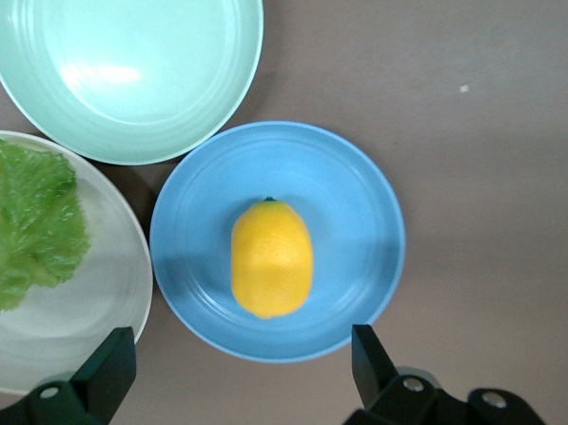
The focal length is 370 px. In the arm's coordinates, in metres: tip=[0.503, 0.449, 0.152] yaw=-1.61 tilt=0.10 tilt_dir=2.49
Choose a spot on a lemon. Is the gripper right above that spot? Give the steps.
Lemon: at (271, 258)
Where the gripper would land: (258, 258)
Gap right in the image ≈ 0.009 m
Gap up in the image ≈ 0.000 m
Image right, in the arm's axes = (cos(yaw), sin(yaw)) = (cos(-1.61), sin(-1.61)) = (-0.039, -0.999)
Image up, in the arm's axes = (-sin(yaw), cos(yaw)) = (0.999, -0.039)
Move = gap right * image right + gap up * image up = 0.009 * (-0.039, -0.999) + 0.000 * (0.999, -0.039) = (0.000, -0.009) m
New position = tip + move = (0.503, 0.449) + (0.000, -0.009) = (0.503, 0.440) m
Length of the move = sqrt(0.000^2 + (-0.009)^2) = 0.009 m
Lined up (within 0.02 m)? 0.009 < 0.02, so yes
